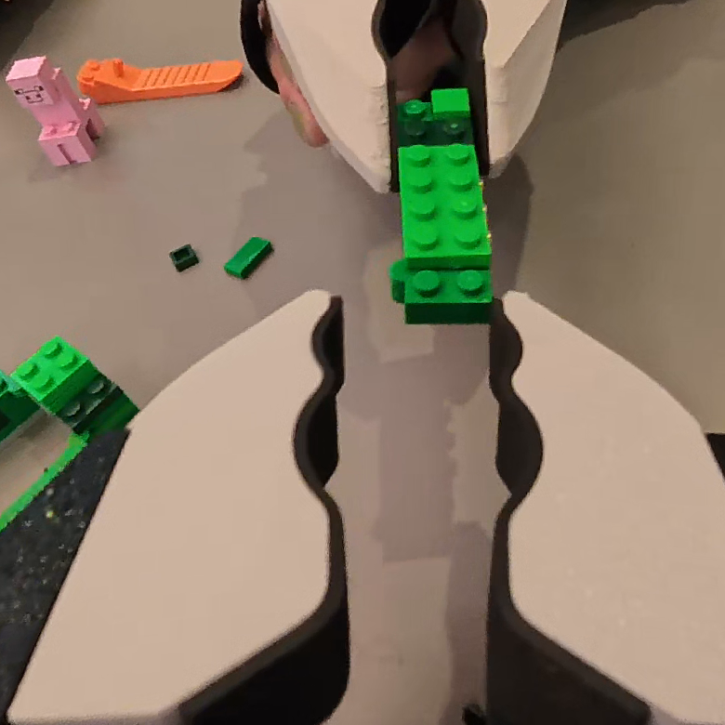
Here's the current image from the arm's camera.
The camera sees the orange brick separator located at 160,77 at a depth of 0.327 m.
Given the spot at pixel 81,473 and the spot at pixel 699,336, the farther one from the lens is the spot at pixel 699,336.
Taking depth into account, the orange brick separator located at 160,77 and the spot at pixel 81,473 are 0.277 m apart.
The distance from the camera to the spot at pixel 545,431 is 0.093 m.
